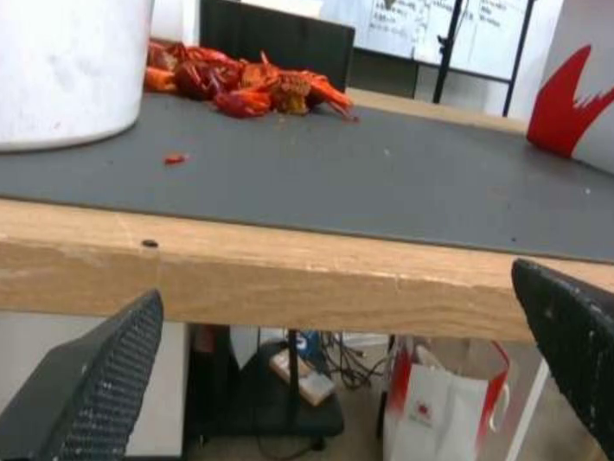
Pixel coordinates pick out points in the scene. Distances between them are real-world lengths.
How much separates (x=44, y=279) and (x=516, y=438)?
1.152 meters

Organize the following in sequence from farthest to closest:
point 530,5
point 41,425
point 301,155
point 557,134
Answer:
point 530,5, point 557,134, point 301,155, point 41,425

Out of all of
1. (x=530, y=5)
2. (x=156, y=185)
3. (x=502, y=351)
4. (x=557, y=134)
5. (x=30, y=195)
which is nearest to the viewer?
(x=30, y=195)

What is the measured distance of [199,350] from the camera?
4.018 feet

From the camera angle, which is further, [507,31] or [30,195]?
[507,31]

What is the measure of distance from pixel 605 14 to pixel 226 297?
513mm

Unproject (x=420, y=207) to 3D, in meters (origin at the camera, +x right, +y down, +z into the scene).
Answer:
(0.065, -0.010, 0.247)

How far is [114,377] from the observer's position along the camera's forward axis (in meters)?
0.087

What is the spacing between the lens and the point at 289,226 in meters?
0.188

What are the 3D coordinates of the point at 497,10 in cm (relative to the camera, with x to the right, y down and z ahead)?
(117.7, -101.9, 265.5)

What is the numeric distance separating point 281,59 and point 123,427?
0.590 m

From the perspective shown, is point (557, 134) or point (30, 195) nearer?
point (30, 195)

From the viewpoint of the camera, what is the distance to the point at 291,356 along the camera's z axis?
45.29 inches

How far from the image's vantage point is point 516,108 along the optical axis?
115.51 inches

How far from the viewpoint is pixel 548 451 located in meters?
1.333

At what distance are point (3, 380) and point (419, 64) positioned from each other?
2498 mm

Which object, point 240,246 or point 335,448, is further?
point 335,448

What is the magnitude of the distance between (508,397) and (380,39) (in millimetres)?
1905

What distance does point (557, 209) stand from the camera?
0.982ft

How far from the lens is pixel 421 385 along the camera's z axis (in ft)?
3.391

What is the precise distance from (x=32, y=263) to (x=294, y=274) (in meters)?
0.092

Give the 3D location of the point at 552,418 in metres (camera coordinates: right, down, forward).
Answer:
(0.854, 0.493, 1.458)

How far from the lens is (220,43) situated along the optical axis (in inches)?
23.93
